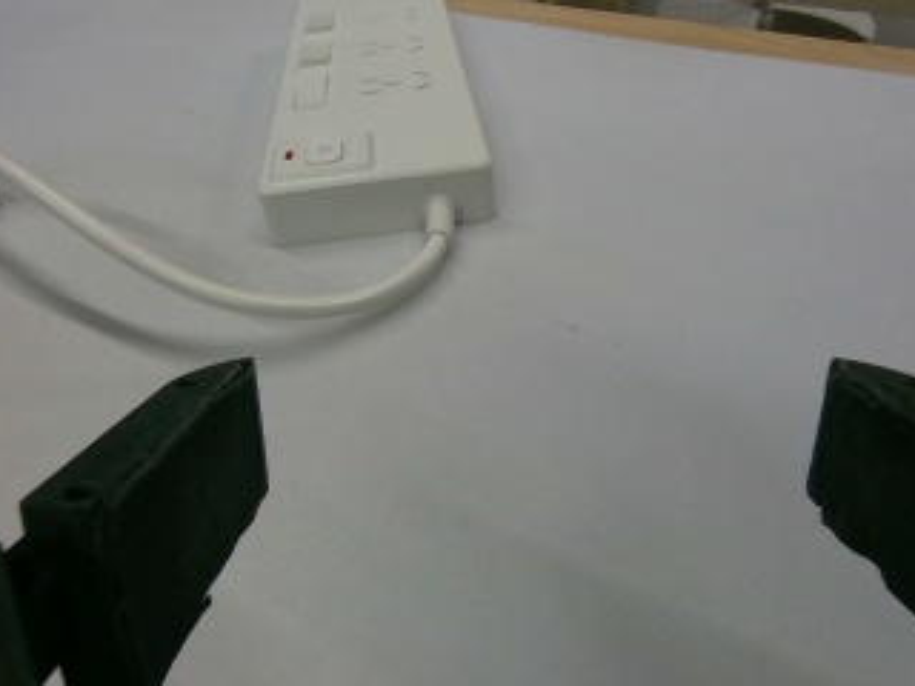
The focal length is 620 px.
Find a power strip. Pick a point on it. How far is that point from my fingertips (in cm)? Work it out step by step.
Where the fingertips would meet: at (528, 390), depth ≈ 11.2 cm
Power strip: at (376, 141), depth ≈ 24.1 cm
Forward = object depth - fingertip depth = 24.1 - 11.2 = 12.9 cm
Right of the fingertips ≈ -4.9 cm
Down from the fingertips ≈ -8.7 cm
Straight-line distance = √(forward² + right² + down²) = √(12.9² + (-4.9)² + (-8.7)²) = 16.3 cm
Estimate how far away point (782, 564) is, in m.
0.142
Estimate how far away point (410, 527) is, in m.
0.154
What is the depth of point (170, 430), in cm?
7.2
